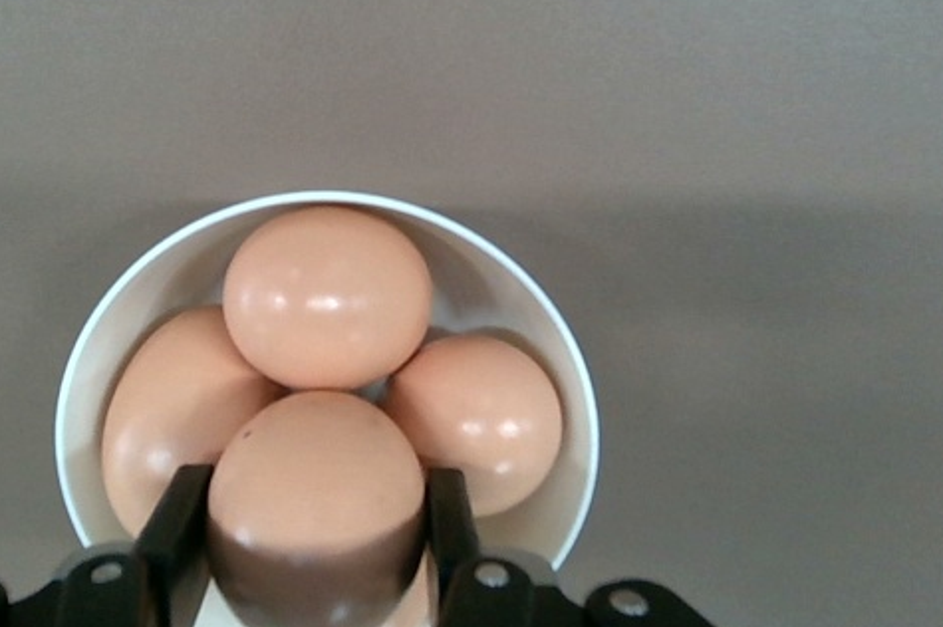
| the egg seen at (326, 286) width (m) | 0.04 |
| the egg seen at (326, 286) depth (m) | 0.15 |
